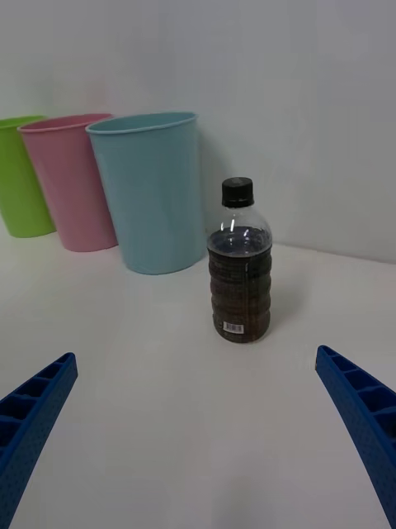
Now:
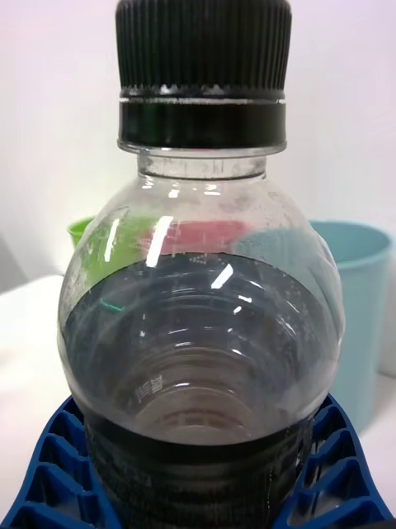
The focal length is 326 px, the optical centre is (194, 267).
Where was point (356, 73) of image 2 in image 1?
out of view
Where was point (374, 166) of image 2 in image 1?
[195, 65]
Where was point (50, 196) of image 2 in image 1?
out of view
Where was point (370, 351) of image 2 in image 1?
[185, 199]
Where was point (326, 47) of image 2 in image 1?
out of view
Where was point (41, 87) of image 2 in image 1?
out of view
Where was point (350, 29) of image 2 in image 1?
out of view
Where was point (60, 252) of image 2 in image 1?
out of view
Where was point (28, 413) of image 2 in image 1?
out of view
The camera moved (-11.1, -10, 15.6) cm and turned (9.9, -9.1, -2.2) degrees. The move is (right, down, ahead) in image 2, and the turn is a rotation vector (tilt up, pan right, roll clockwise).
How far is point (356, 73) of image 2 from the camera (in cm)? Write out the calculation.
In image 1: out of view, so can't triangulate
Estimated depth ≈ 34.4 cm
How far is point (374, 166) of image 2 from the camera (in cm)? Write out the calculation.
In image 1: (195, 65)
Lens distortion: small
Without the rotation = (195, 65) rotated by (-9.9, 9.1, 2.2) degrees = (251, 135)
Disparity in x = 251 - 374 = -123 px
Pixels from centre = 251 - 194 = 57 px
Depth = (focal length * move right - pixels from centre * move ahead) / disparity = (326 * (-11.1) - 57 * 15.6) / (-123) = (-3618.6 - 889.2) / (-123) = -4507.8 / (-123) = 36.6 cm
